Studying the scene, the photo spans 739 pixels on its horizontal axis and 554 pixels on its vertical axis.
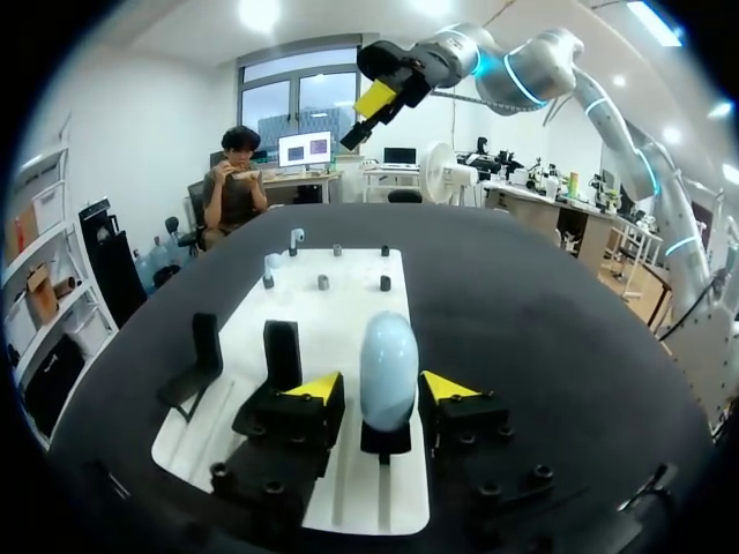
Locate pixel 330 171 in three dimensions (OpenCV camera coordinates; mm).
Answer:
(-485, -1086, 2170)

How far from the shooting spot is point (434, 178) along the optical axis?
1080 millimetres

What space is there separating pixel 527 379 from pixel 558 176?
243.6 cm

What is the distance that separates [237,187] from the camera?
46.24 inches

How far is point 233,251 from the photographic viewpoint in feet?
1.140

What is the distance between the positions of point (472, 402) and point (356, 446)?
0.062 m

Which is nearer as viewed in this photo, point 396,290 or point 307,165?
point 396,290

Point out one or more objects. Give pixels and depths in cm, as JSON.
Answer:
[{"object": "stand", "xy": [383, 439], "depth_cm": 8.4}]

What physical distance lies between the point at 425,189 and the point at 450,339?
1.054 meters

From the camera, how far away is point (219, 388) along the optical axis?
0.121 metres

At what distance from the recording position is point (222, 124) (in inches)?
80.99

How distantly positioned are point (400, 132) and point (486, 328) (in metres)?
2.706

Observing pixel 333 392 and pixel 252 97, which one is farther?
pixel 252 97

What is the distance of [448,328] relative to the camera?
190 mm

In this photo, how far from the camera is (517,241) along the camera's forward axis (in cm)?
39.1

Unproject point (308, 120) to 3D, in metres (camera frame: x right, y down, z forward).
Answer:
(-0.851, -1.924, 2.334)

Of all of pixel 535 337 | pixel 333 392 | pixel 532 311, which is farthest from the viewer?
pixel 532 311

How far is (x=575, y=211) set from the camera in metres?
1.277
